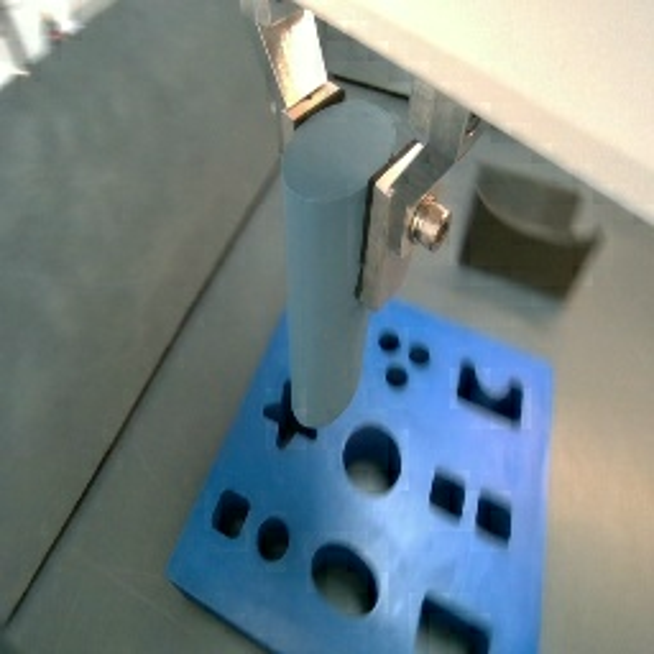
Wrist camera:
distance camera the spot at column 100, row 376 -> Roughly 349 millimetres from the viewpoint.
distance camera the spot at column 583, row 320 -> Roughly 418 millimetres from the viewpoint.
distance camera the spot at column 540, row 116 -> Roughly 65 millimetres from the viewpoint.
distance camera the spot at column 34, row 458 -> Roughly 306 millimetres from the viewpoint.
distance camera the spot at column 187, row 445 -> Roughly 355 millimetres from the viewpoint.
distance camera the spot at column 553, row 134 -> Roughly 65 millimetres from the viewpoint.
